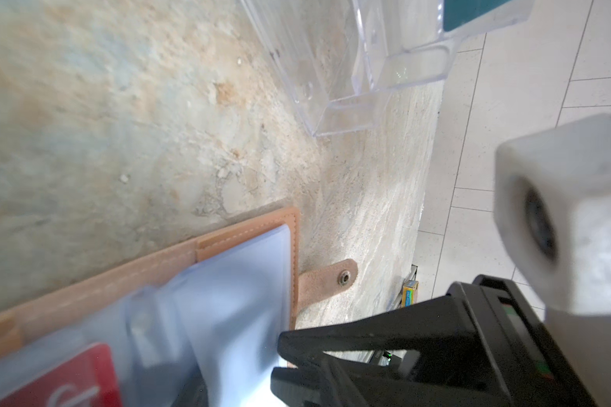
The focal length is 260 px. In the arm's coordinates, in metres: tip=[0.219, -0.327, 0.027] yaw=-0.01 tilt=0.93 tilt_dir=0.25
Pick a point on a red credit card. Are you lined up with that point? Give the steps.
Red credit card: pixel (67, 406)
Spot straight below the gripper: (224, 348)
Offset right in the picture ~ -0.051 m
Offset up in the picture ~ 0.018 m, after correcting for the viewing angle (in raw pixels, the point is below the landing spot)
Picture right, in the arm's axes = (cos(yaw), sin(yaw)) = (cos(-0.01), sin(-0.01)) = (1.000, -0.010)
Picture up, in the arm's axes = (-sin(yaw), cos(yaw)) = (0.010, 1.000)
Move = offset right * picture right + offset up * picture up = -0.051 * (1.000, -0.010) + 0.018 * (0.010, 1.000) = (-0.051, 0.019) m
New position = tip + move = (0.219, -0.327) + (-0.051, 0.019) = (0.168, -0.308) m
Length of the move = sqrt((-0.051)**2 + 0.019**2) = 0.054 m
Lined up (within 0.02 m)? 0.054 >= 0.02, so no
